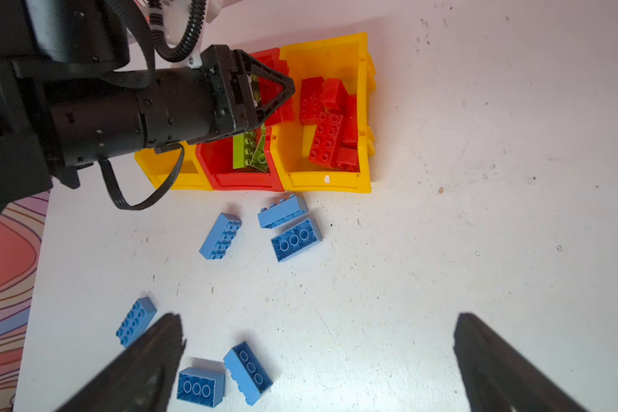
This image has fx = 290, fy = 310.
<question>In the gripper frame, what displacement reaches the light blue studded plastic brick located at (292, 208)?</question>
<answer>Left by 1.1 inches, down by 5.5 inches, forward by 10.4 inches</answer>
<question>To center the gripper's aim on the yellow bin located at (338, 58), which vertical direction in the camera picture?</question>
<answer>Up</answer>
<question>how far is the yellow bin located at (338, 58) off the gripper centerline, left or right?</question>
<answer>Right by 1.4 inches</answer>
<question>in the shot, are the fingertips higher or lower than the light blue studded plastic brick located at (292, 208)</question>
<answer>Lower</answer>
